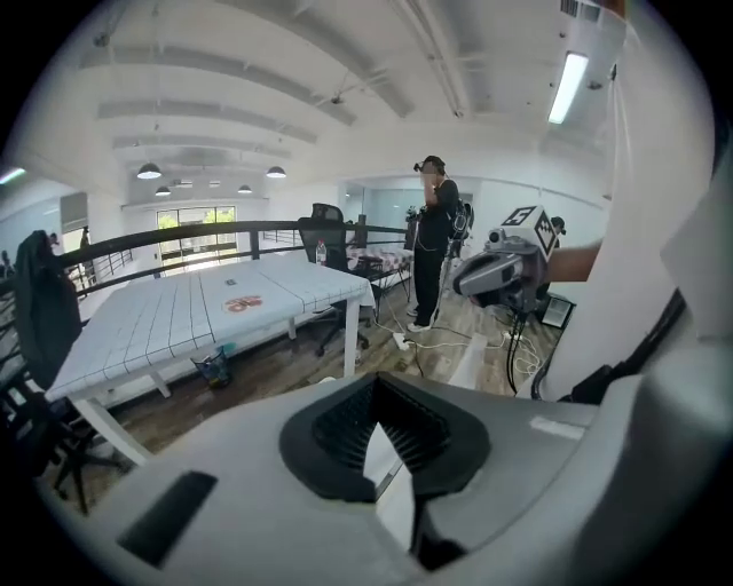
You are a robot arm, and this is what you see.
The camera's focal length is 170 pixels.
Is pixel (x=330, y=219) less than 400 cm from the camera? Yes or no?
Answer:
Yes
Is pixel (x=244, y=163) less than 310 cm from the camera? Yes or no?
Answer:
No
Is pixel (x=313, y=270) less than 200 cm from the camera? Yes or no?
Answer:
Yes
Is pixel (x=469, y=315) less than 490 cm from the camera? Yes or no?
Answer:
Yes
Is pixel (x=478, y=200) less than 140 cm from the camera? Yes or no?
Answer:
No
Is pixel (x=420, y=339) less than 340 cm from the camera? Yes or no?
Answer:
Yes
